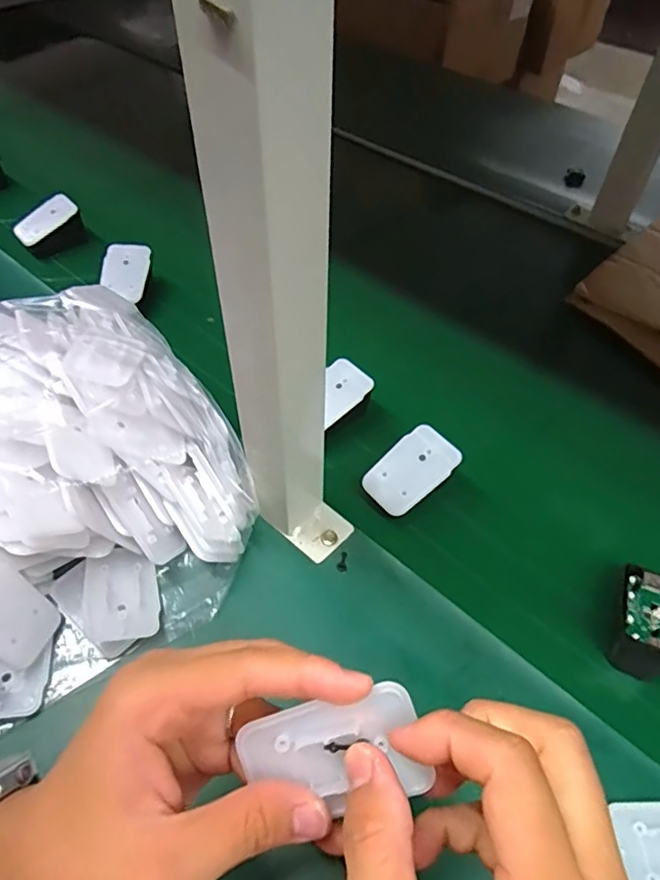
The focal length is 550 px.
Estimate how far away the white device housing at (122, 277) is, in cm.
54.0
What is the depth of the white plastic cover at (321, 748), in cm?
20.7
